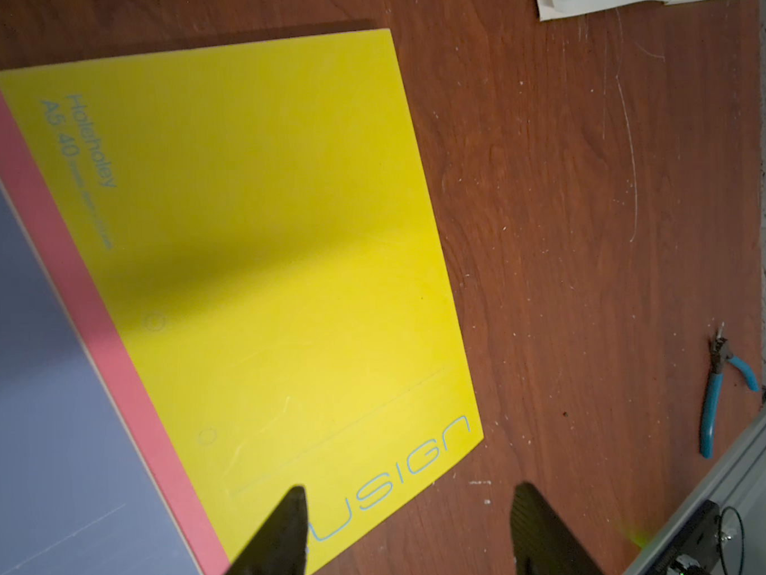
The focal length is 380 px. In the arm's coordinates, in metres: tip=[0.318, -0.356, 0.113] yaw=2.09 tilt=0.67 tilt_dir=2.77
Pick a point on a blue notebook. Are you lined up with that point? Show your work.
Blue notebook: pixel (28, 517)
Spot straight below the gripper: (313, 384)
Offset right in the picture ≈ -0.097 m
Offset up in the picture ≈ -0.026 m
Picture right, in the arm's axes = (cos(yaw), sin(yaw)) = (cos(2.09), sin(2.09)) = (-0.496, 0.868)
Picture up, in the arm's axes = (-sin(yaw), cos(yaw)) = (-0.868, -0.496)
Move = offset right · picture right + offset up · picture up = -0.097 · (-0.496, 0.868) + (-0.026) · (-0.868, -0.496) = (0.071, -0.071) m
Goal = tip + move = (0.318, -0.356) + (0.071, -0.071) = (0.389, -0.427) m
Length of the move = √(0.071² + (-0.071)²) = 0.100 m
Lined up (within 0.02 m)? 0.100 ≥ 0.02, so no
